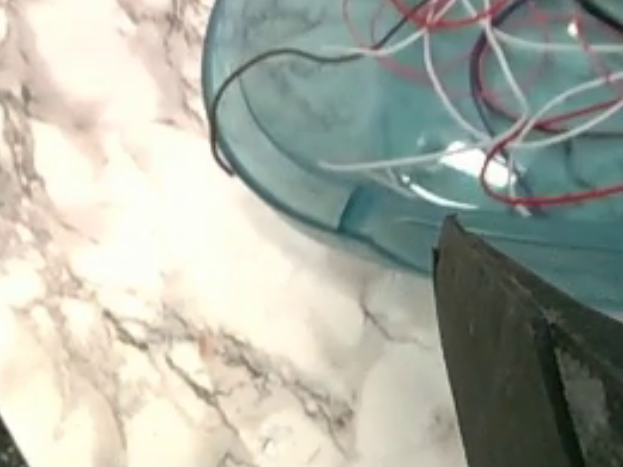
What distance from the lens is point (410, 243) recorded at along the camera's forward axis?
277mm

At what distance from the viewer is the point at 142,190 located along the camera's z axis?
430 millimetres

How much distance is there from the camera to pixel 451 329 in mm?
143

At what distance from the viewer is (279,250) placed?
38.9 centimetres

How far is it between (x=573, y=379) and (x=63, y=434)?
34.0cm

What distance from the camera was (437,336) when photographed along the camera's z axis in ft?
1.143

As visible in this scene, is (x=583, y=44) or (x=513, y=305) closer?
(x=513, y=305)

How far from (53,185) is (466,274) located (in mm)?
354

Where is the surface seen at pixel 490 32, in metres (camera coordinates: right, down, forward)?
(0.069, -0.079, 0.366)

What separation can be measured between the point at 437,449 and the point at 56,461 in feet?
0.533

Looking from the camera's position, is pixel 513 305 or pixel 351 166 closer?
pixel 513 305

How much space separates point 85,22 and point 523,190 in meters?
0.260

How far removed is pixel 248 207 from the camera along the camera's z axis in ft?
1.323

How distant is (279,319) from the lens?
37.7 cm

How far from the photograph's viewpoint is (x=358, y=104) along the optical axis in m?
0.398

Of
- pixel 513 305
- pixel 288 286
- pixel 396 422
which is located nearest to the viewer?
pixel 513 305

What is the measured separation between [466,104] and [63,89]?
217mm

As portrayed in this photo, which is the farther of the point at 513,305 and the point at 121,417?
the point at 121,417

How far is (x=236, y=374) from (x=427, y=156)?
0.114 meters

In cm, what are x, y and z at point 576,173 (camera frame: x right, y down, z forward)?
(9.4, -2.2, 34.6)

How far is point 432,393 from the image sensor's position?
0.341m

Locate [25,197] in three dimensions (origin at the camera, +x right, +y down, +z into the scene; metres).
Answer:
(-0.143, -0.018, 0.459)

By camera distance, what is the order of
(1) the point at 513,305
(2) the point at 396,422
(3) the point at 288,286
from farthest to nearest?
(3) the point at 288,286 → (2) the point at 396,422 → (1) the point at 513,305
